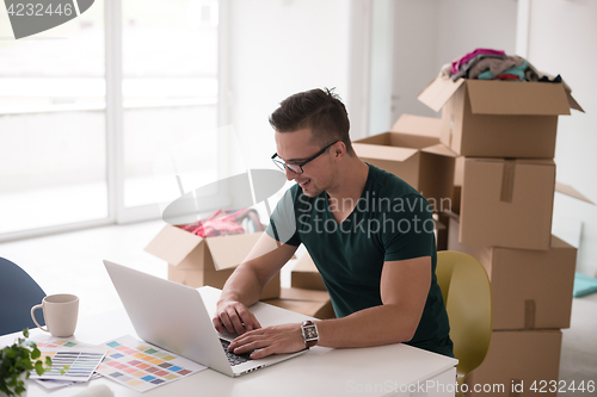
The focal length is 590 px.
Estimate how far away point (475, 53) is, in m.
2.486
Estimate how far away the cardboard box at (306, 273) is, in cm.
259.6
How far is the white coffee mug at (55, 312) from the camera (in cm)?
131.1
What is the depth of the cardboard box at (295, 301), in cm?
244.3
